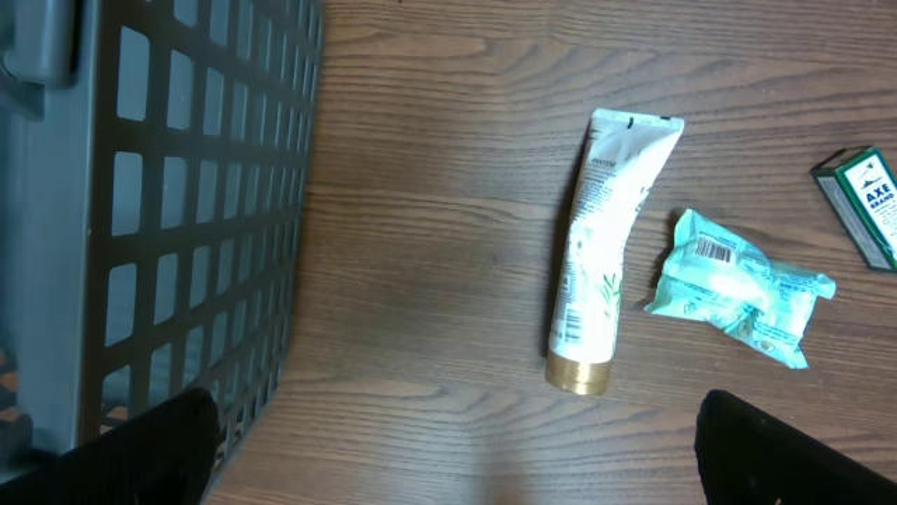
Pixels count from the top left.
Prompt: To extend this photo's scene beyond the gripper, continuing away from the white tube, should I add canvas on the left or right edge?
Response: Left

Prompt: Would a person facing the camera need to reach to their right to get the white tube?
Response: No

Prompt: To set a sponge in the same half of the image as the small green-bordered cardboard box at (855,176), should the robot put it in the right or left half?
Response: Right

